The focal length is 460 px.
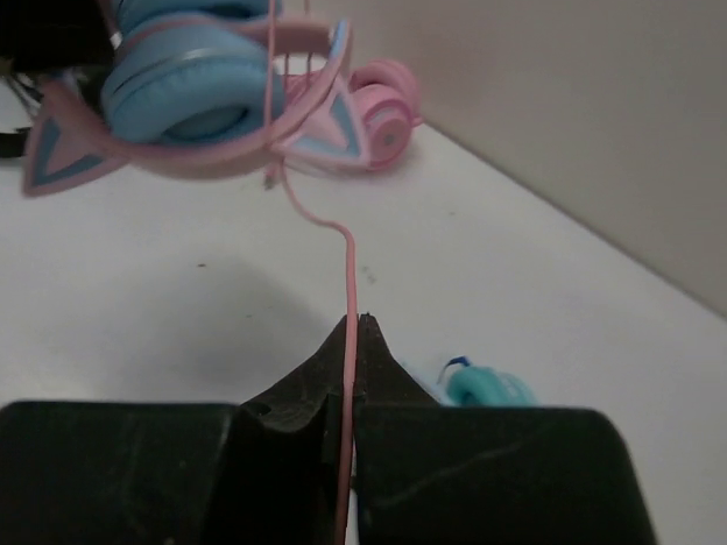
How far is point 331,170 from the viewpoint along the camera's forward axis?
22.92 inches

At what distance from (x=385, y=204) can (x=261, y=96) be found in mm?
354

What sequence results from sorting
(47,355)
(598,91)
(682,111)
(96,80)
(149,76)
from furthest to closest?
(598,91)
(682,111)
(47,355)
(96,80)
(149,76)

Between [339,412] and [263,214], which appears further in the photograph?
[263,214]

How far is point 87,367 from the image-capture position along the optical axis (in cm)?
36.8

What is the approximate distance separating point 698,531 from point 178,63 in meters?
0.568

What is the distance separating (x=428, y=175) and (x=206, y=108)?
1.472 feet

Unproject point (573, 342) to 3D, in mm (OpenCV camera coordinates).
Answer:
(243, 81, 520)

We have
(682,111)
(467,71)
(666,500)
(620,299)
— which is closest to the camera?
(666,500)

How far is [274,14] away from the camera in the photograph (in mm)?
235

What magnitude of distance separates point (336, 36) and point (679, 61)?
0.446m

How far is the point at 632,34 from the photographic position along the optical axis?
492mm

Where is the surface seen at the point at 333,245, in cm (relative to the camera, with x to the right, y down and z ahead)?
(-3.3, -3.0, 51.1)

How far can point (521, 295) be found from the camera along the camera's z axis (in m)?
0.543

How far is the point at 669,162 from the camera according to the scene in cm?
54.6

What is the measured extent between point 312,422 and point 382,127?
511 millimetres

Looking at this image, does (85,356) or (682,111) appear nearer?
(85,356)

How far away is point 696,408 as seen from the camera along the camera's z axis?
0.512 meters

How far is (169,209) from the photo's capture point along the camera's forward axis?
0.479m

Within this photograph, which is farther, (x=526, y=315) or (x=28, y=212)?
(x=526, y=315)

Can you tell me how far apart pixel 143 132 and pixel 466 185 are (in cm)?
49.4

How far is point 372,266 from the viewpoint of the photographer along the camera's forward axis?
50.8cm

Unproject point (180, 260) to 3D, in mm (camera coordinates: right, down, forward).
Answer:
(-178, -12, 447)
